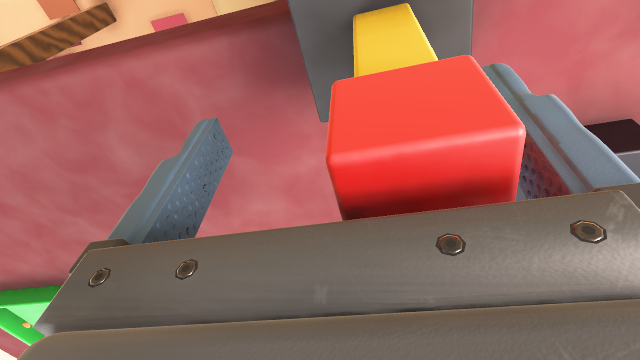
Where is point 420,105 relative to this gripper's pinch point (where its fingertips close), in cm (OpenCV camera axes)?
(1.3, 1.2, -7.1)

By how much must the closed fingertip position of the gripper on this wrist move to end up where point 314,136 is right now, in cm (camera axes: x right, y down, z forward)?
(-1.4, -0.8, 14.3)

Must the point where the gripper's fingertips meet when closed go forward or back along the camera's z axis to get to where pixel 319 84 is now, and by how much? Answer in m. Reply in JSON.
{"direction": "forward", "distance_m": 0.049}

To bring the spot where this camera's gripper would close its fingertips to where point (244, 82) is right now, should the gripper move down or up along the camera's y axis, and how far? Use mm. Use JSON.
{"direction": "up", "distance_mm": 47}

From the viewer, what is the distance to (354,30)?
0.15 meters

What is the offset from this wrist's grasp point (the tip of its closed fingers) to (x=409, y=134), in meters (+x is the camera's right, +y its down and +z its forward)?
(0.009, 0.019, -0.079)

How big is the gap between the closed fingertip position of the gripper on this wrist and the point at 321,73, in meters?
0.06

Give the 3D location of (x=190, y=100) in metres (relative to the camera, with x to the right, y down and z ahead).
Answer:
(-0.106, -0.065, 0.279)

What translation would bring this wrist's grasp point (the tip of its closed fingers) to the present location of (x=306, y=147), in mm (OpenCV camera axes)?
(-22, 0, 151)

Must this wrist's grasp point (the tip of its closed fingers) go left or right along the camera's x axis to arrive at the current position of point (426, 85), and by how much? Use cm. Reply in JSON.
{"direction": "right", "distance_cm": 1.7}

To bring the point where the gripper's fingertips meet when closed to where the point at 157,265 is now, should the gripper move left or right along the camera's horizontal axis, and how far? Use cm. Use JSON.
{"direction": "left", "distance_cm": 4.4}

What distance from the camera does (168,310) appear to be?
0.06 meters

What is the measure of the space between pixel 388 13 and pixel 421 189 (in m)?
0.12

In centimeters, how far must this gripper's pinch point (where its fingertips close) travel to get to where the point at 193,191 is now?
6.9

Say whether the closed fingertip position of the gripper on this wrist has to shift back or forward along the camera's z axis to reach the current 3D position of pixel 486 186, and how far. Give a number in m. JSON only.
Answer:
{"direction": "back", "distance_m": 0.076}

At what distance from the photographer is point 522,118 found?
0.10 metres

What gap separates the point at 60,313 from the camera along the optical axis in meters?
0.07

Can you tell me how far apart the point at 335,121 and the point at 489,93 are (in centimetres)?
3.5

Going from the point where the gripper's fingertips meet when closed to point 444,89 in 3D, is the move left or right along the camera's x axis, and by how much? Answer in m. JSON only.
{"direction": "right", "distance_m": 0.020}
